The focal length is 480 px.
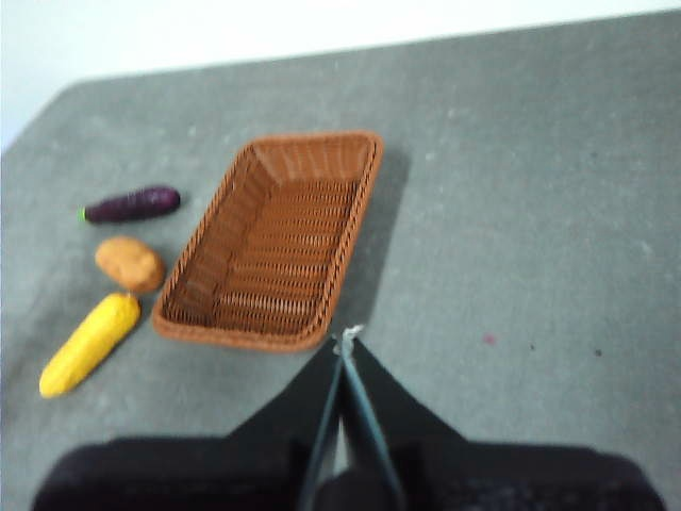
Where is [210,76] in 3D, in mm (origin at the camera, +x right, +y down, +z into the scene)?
(-252, -323, 874)

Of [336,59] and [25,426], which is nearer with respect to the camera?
[25,426]

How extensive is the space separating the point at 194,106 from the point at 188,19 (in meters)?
0.155

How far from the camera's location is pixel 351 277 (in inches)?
20.54

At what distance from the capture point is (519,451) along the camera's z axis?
0.189 feet

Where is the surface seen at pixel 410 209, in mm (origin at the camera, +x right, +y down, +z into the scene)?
(71, -52, 558)

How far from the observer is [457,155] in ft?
1.932

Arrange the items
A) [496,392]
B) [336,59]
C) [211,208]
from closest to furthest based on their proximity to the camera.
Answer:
[496,392] → [211,208] → [336,59]

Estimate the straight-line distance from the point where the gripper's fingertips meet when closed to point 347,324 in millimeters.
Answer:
358

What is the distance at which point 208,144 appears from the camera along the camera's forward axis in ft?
2.447

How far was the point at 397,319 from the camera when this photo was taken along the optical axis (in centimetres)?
47.5

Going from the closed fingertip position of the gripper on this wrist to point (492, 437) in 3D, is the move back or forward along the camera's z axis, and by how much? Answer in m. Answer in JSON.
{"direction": "forward", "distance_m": 0.258}

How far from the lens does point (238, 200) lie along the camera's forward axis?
1.919 ft

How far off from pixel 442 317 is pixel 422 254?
3.12 inches

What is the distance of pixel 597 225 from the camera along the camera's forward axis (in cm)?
48.2

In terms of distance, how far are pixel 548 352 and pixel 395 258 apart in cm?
17.9

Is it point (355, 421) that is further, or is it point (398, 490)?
point (355, 421)

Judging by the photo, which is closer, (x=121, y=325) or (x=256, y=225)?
(x=121, y=325)

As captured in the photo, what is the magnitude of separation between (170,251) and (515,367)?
0.439 m

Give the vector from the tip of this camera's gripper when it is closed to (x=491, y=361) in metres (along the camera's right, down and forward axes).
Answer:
(0.126, 0.070, 0.294)

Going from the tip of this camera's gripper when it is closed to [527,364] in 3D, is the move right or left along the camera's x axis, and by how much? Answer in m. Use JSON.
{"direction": "right", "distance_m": 0.155}

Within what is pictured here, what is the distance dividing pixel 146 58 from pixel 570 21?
2.453 feet

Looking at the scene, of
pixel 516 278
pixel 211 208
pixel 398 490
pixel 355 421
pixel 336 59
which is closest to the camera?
pixel 398 490

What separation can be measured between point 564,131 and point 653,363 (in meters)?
0.292

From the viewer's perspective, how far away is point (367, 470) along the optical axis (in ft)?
0.297

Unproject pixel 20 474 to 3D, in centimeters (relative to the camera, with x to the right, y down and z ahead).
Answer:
(-33.6, 22.6, 48.9)

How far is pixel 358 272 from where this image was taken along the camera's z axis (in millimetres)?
523
